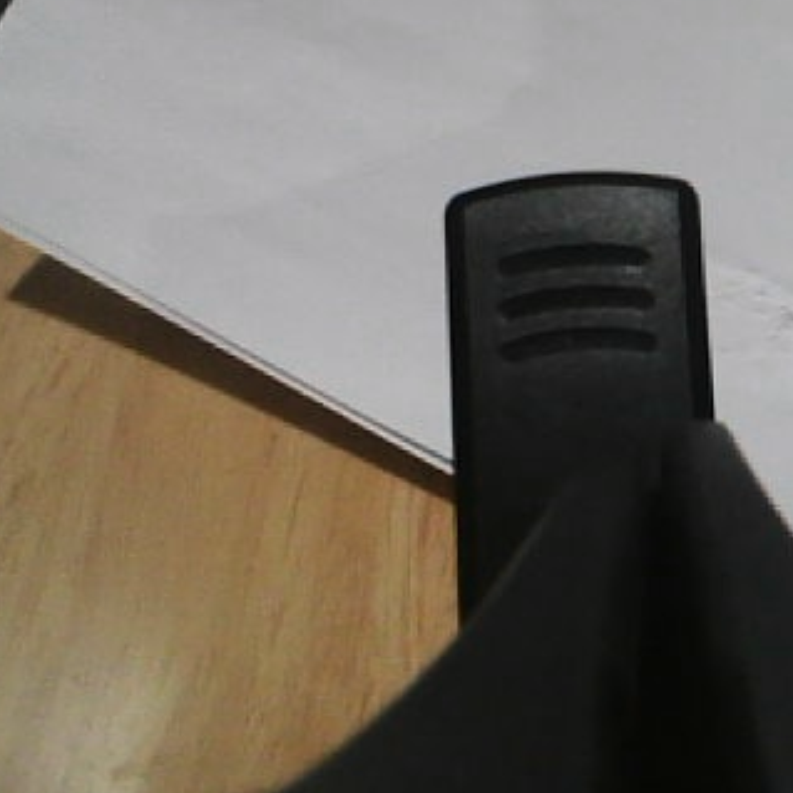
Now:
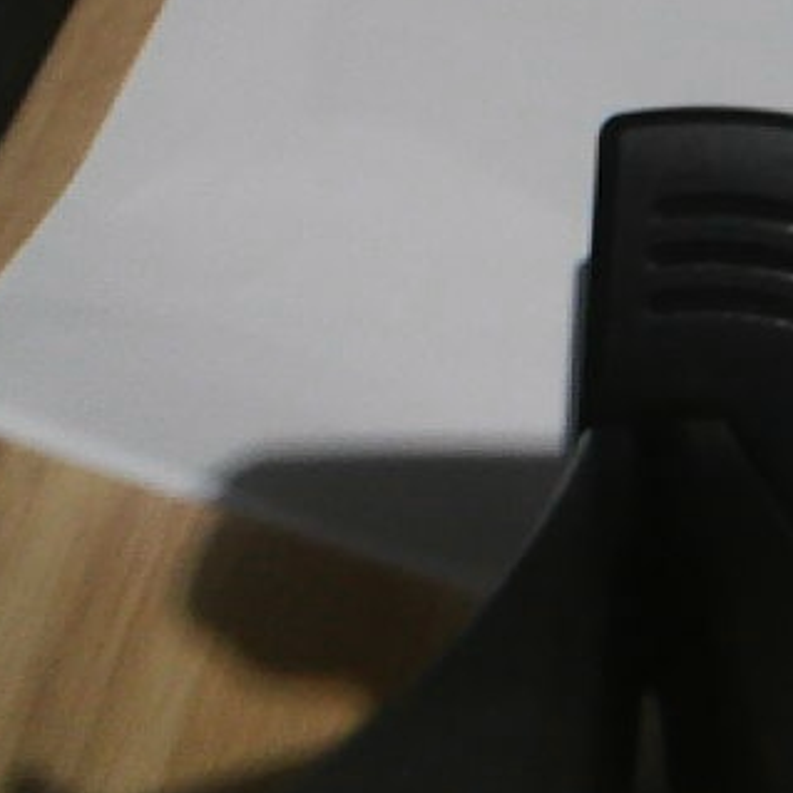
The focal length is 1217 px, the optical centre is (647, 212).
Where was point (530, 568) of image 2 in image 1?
on the gripper
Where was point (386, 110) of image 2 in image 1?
[266, 294]
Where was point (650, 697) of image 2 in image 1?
on the gripper
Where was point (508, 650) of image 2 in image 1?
on the gripper
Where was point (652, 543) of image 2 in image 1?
on the gripper
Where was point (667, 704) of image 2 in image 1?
on the gripper
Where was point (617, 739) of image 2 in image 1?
on the gripper
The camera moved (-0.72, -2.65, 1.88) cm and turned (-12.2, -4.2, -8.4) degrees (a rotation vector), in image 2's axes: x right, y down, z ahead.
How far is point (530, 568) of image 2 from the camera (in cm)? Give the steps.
Same point in image 1: it moves with the camera, so can't triangulate
Estimated depth ~ 8.8 cm
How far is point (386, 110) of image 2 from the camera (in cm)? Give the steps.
Same point in image 1: (266, 294)
Lens distortion: small
Without the rotation = (266, 294) rotated by (12.2, 4.2, 8.4) degrees = (369, -15)
Disparity in y = -15 - 110 = -125 px
Pixels from centre = -15 - 212 = -227 px
Depth = (focal length * move down - pixels from centre * move ahead) / disparity = (1217 * (-2.65) - (-227) * 1.88) / (-125) = (-3225.05 - (-426.76)) / (-125) = -2798.29 / (-125) = 22.4 cm
